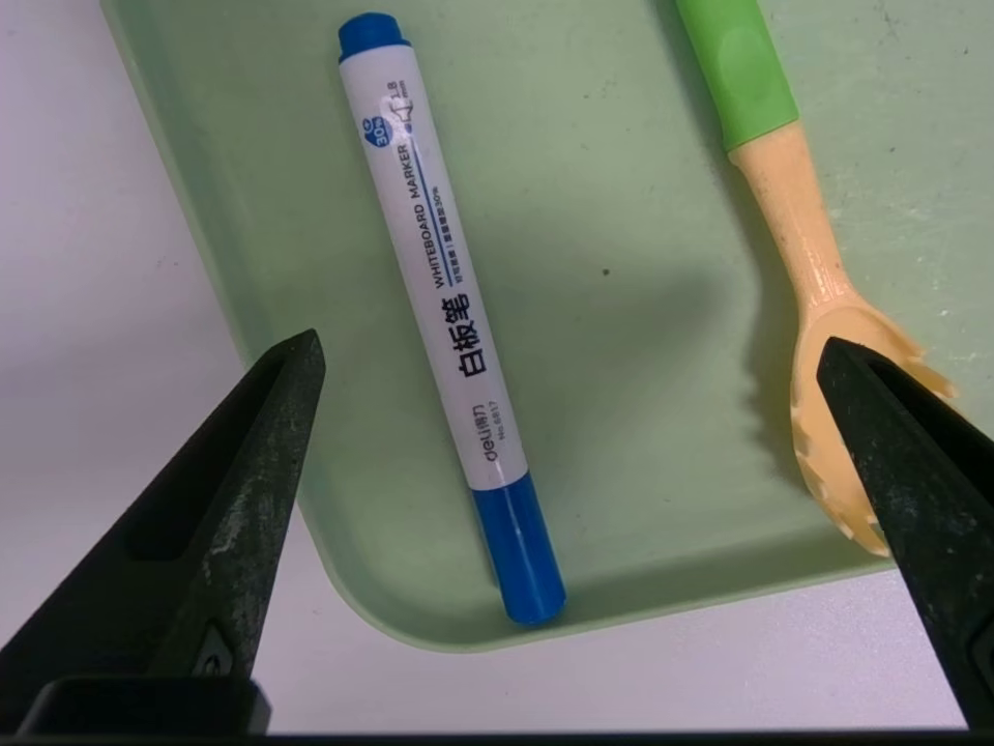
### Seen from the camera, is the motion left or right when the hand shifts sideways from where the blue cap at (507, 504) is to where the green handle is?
right

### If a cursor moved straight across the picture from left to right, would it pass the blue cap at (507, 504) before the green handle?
yes

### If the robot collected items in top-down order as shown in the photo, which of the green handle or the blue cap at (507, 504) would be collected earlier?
the green handle

